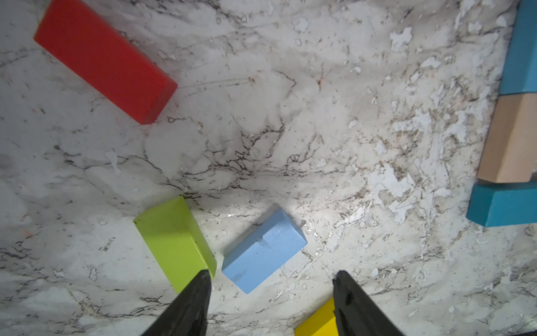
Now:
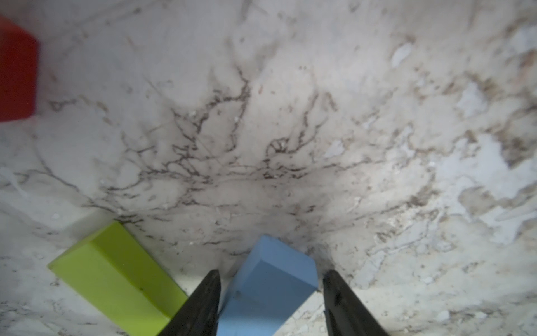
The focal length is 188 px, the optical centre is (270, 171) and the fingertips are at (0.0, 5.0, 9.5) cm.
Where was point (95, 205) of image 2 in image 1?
[170, 183]
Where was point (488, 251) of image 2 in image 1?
[393, 227]
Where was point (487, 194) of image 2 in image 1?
[390, 193]
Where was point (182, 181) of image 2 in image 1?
[235, 172]
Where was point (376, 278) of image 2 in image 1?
[339, 244]
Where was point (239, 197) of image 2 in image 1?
[267, 185]
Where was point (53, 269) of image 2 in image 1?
[137, 223]
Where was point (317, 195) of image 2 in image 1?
[310, 188]
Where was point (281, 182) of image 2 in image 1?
[292, 179]
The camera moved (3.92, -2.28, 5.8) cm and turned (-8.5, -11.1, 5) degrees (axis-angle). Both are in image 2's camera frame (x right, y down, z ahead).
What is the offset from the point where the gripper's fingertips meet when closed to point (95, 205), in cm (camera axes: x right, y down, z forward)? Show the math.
Match in image 1: (170, 183)
Lens distortion: small
Corrected for the turn = (170, 183) rotated by (8.5, 11.1, -5) degrees = (213, 162)
Parallax in x = 213 - 95 = 118 px
Pixels from centre = 213 - 270 = -57 px
Depth = (focal length * move right - pixels from centre * move ahead) / parallax = (188 * 3.92 - (-57) * 5.8) / 118 = (736.96 - (-330.6)) / 118 = 1067.56 / 118 = 9.0 cm
Right of the camera ~ -8.4 cm
Down from the camera ~ 1.5 cm
From the fingertips = (right, down, depth) - fingertips = (-8.4, 1.5, 9.0) - (0.0, 5.0, 9.5) = (-8.4, -3.5, -0.5) cm
If I closed now, would that point be between the fingertips? no
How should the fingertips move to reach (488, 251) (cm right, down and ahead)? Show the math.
Match in image 1: (393, 227)
Lens distortion: small
Corrected for the turn = (393, 227) rotated by (8.5, 11.1, -5) degrees = (452, 190)
Parallax in y = 190 - 251 = -61 px
Pixels from centre = 190 - 171 = 19 px
Depth = (focal length * move down - pixels from centre * move ahead) / parallax = (188 * (-2.28) - 19 * 5.8) / (-61) = (-428.64 - 110.2) / (-61) = -538.84 / (-61) = 8.8 cm
Right of the camera ~ 10.3 cm
Down from the camera ~ 3.5 cm
From the fingertips = (right, down, depth) - fingertips = (10.3, 3.5, 8.8) - (0.0, 5.0, 9.5) = (10.3, -1.5, -0.7) cm
If I closed now, would that point be between the fingertips? no
